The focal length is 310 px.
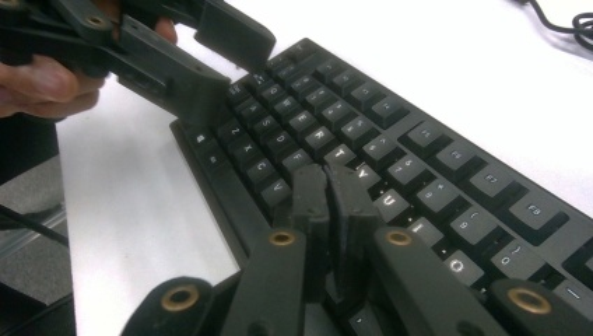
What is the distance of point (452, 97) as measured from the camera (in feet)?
0.644

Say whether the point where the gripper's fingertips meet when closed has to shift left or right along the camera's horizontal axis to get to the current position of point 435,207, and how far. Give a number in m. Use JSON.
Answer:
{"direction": "right", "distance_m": 0.052}

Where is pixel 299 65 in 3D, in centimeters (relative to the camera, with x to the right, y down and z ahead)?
(0.3, -7.6, 22.5)

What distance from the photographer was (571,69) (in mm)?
187

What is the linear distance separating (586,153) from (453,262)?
10.3cm

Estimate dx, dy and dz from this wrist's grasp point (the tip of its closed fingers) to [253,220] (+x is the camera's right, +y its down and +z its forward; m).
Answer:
(-0.030, 0.020, 0.044)

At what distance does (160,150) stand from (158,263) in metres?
0.093

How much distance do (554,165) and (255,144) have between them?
16.0cm

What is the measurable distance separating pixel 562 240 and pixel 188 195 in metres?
0.193

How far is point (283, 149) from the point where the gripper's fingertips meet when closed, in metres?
0.069

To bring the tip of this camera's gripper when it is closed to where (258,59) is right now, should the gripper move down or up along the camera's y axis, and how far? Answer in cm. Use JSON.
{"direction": "up", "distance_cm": 6.7}

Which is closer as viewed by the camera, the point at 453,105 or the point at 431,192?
the point at 431,192

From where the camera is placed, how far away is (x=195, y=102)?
107 mm

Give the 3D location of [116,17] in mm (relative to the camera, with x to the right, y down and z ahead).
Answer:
(-95, -80, 161)

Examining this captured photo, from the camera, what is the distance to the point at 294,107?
0.195 metres

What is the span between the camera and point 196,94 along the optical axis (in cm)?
10.1

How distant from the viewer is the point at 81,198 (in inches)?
8.77

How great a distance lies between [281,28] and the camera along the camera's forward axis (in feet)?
0.978

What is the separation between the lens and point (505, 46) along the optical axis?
8.32 inches

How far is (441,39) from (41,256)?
52.13 inches

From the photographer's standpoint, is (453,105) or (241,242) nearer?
(241,242)

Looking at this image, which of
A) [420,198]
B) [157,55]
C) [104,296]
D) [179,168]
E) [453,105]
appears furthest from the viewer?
[179,168]

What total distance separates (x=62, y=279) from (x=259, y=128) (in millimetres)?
1115

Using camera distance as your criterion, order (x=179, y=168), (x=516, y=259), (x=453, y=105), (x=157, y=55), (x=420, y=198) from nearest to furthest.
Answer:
(x=157, y=55)
(x=516, y=259)
(x=420, y=198)
(x=453, y=105)
(x=179, y=168)

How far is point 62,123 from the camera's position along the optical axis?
0.944 feet

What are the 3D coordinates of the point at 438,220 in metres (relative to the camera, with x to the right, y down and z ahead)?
(0.062, 0.023, 0.131)

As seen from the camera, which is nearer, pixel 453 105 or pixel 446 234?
pixel 446 234
